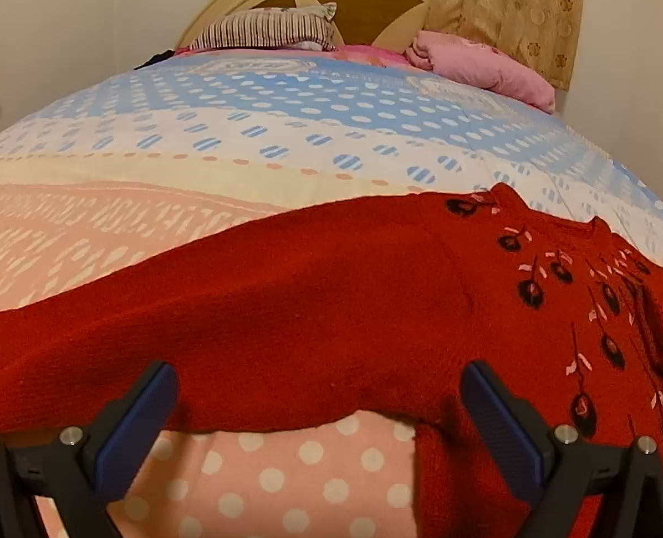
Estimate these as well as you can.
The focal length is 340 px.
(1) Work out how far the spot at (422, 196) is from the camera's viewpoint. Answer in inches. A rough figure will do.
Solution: Roughly 11 inches from the viewpoint.
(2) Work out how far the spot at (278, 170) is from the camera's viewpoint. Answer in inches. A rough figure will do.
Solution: Roughly 12 inches from the viewpoint.
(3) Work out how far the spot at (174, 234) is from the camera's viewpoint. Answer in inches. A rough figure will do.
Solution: Roughly 8 inches from the viewpoint.
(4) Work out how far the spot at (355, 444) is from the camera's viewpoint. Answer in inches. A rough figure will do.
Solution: Roughly 5 inches from the viewpoint.
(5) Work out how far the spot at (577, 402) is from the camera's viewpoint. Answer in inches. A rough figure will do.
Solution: Roughly 5 inches from the viewpoint.
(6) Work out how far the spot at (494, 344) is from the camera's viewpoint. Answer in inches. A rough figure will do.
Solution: Roughly 6 inches from the viewpoint.
